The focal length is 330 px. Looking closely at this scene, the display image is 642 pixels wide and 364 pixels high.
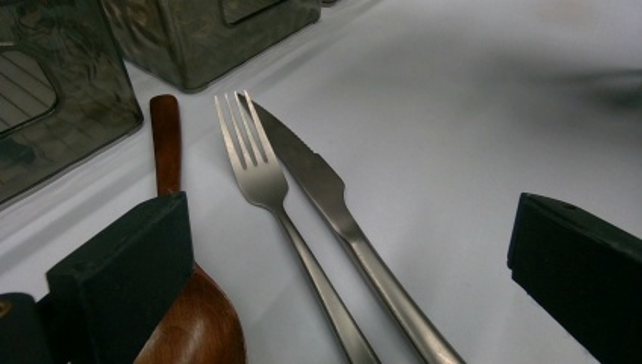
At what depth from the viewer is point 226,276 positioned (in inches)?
5.47

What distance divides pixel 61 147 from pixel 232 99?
9.5cm

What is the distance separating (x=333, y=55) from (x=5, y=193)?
21.4 cm

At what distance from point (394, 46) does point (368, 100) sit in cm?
8.2

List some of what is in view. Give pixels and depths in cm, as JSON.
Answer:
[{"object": "wooden spoon", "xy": [167, 132], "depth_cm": 18.0}, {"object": "steel fork", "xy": [261, 175], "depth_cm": 17.3}]

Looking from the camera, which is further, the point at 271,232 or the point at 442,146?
the point at 442,146

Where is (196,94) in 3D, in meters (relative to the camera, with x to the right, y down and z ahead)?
(-0.081, -0.056, 0.211)

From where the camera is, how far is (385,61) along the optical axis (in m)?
0.256

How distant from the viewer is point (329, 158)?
18.7 centimetres

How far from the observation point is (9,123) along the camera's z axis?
0.133 metres

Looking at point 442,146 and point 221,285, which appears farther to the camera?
point 442,146

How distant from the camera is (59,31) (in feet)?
0.434

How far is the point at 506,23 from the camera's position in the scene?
319 mm

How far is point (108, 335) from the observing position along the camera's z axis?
0.198 ft

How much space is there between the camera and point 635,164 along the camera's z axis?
0.679 feet

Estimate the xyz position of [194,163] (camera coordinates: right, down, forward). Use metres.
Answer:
(-0.068, -0.010, 0.176)

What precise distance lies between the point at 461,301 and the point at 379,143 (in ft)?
0.319

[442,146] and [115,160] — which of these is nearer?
[115,160]
